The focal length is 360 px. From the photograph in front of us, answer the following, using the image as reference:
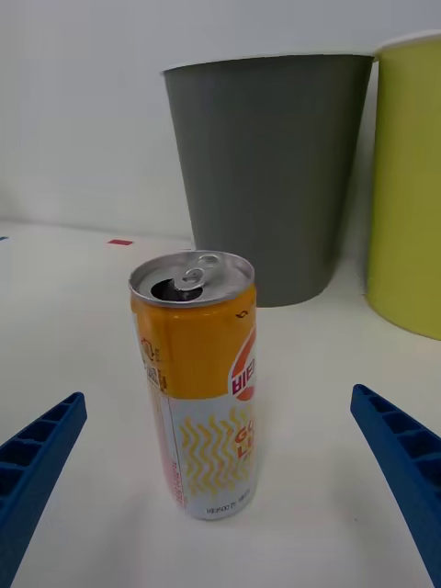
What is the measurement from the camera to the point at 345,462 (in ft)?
0.709

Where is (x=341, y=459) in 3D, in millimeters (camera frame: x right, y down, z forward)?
(76, 99, 218)

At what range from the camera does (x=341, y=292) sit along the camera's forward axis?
1.348 feet

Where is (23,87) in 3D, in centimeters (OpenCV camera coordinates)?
(-32.7, -35.3, 60.3)

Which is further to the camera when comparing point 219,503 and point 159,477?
point 159,477

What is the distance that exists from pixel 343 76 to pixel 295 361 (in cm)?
23.1

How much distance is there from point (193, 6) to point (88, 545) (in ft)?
1.825

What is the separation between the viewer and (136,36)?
488 millimetres

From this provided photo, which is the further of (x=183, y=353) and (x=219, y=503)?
(x=219, y=503)

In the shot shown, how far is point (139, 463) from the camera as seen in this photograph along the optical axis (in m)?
0.223

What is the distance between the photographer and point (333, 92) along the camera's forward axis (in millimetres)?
283

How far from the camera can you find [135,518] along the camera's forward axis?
0.630 ft

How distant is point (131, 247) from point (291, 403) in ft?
1.327

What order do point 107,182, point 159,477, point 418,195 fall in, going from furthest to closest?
point 107,182 > point 418,195 > point 159,477

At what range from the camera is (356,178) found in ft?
1.448

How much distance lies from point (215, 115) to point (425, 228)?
194mm

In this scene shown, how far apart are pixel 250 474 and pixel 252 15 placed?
0.489 m

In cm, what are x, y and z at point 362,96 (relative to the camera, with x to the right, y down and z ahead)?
(12.8, -17.6, 31.4)

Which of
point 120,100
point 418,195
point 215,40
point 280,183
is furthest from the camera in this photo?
point 120,100

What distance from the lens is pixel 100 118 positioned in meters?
0.568

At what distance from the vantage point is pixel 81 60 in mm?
536

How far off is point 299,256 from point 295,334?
0.079 meters
